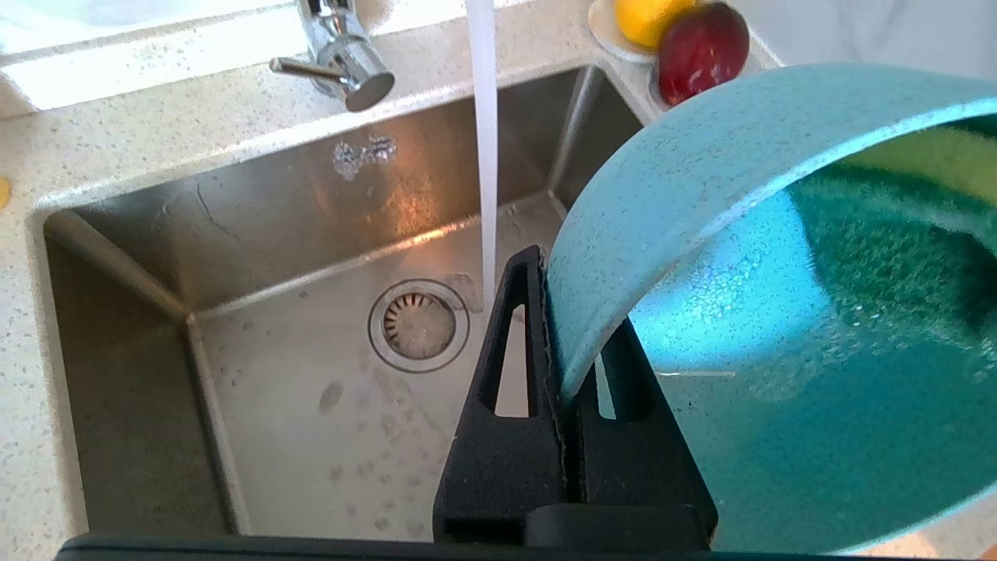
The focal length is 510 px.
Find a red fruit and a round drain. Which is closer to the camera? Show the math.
Red fruit: at (704, 44), depth ≈ 44.4 cm
Round drain: at (417, 324), depth ≈ 59.1 cm
Depths: 44.4 < 59.1
Closer to the camera: red fruit
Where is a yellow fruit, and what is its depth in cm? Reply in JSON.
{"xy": [645, 33], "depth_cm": 49.4}
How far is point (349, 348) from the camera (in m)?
0.570
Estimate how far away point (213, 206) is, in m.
0.445
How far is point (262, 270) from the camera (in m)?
0.554
